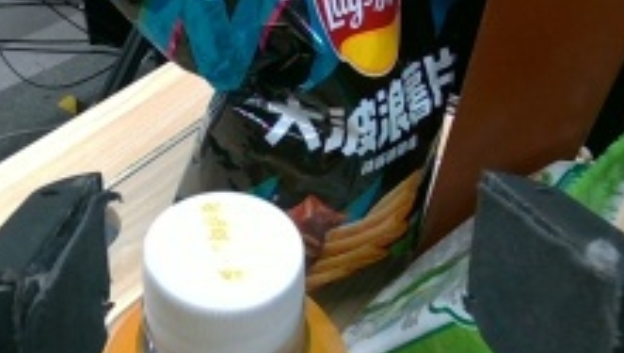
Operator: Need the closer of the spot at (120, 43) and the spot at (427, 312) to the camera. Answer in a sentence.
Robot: It's the spot at (427, 312).
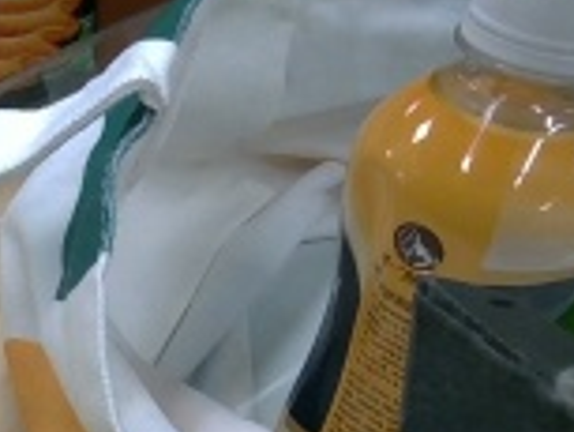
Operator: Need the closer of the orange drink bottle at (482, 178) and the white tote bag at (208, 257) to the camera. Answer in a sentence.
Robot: It's the orange drink bottle.
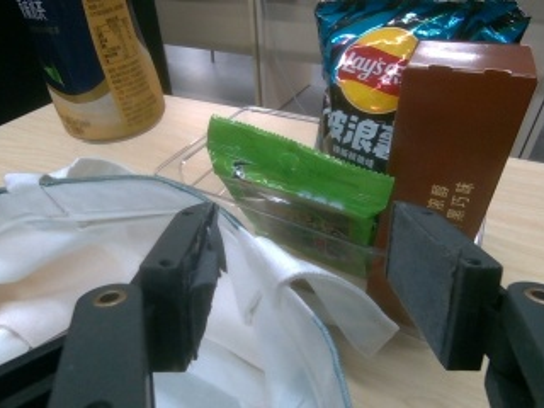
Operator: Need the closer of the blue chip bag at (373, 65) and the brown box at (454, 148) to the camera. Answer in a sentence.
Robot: It's the brown box.
